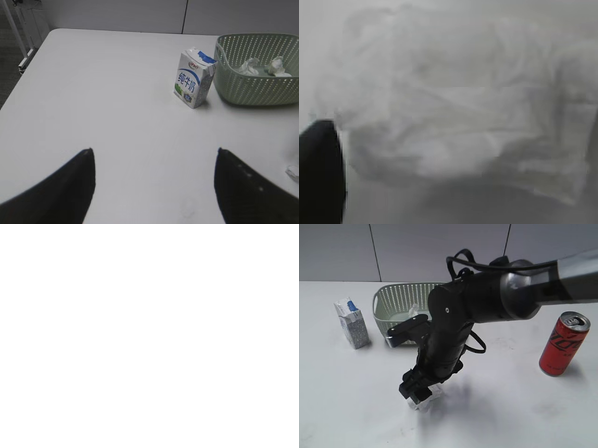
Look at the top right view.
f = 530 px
Query: how long the crumpled white waste paper @ (467, 96) in real life
A rough figure will do.
Result: Around 0.07 metres long.
Query: For my lab report, what is the width of the crumpled white waste paper @ (467, 96)? A rough figure will do.
Result: 0.04 metres wide.
